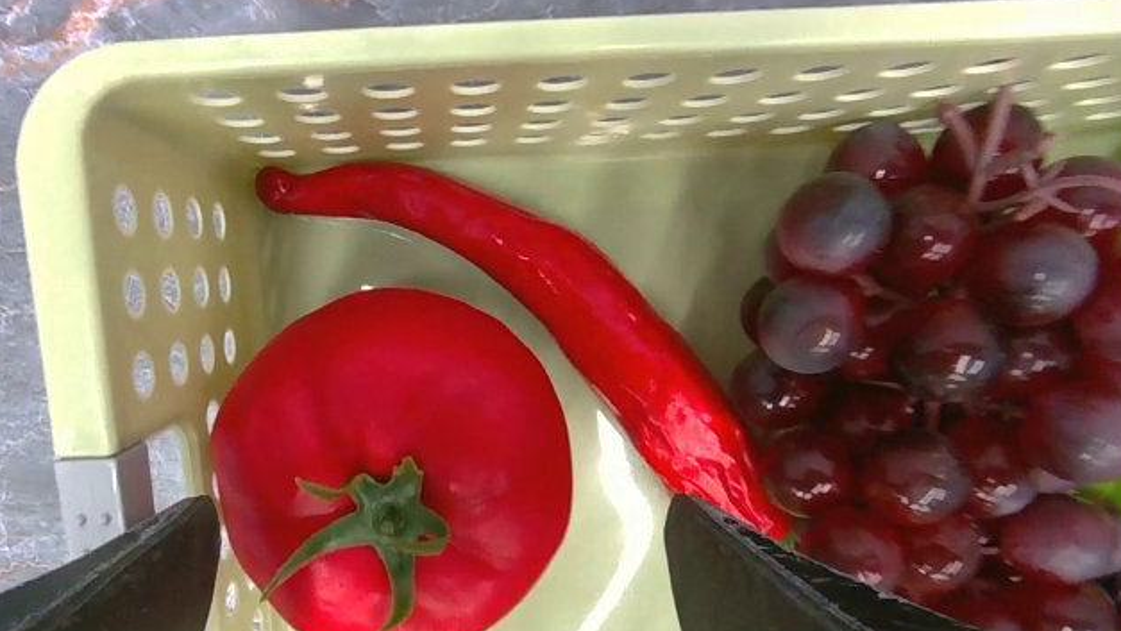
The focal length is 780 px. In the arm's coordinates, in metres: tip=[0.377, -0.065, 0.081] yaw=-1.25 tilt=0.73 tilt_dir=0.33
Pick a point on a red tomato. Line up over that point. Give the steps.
Red tomato: at (390, 410)
Going straight down, the gripper lands at: (442, 516)
Error right in the image: about -0.010 m
Error up in the image: about 0.021 m
Image right, in the arm's axes = (cos(yaw), sin(yaw)) = (cos(-1.25), sin(-1.25)) = (0.315, -0.949)
Image up, in the arm's axes = (-sin(yaw), cos(yaw)) = (0.949, 0.315)
Move = error right * image right + error up * image up = -0.010 * (0.315, -0.949) + 0.021 * (0.949, 0.315) = (0.017, 0.016) m
Goal = tip + move = (0.377, -0.065) + (0.017, 0.016) = (0.394, -0.049) m
Length of the move = sqrt(0.017^2 + 0.016^2) = 0.023 m
Lined up before moving (within 0.02 m)? 0.023 >= 0.02, so no
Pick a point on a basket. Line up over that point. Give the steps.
Basket: at (642, 124)
Going straight down, the gripper lands at: (442, 516)
Error right in the image: about 0.043 m
Error up in the image: about 0.078 m
Image right, in the arm's axes = (cos(yaw), sin(yaw)) = (cos(-1.25), sin(-1.25)) = (0.315, -0.949)
Image up, in the arm's axes = (-sin(yaw), cos(yaw)) = (0.949, 0.315)
Move = error right * image right + error up * image up = 0.043 * (0.315, -0.949) + 0.078 * (0.949, 0.315) = (0.088, -0.016) m
Goal = tip + move = (0.377, -0.065) + (0.088, -0.016) = (0.465, -0.081) m
Length of the move = sqrt(0.088^2 + (-0.016)^2) = 0.089 m
Lined up before moving (within 0.02 m)? 0.089 >= 0.02, so no
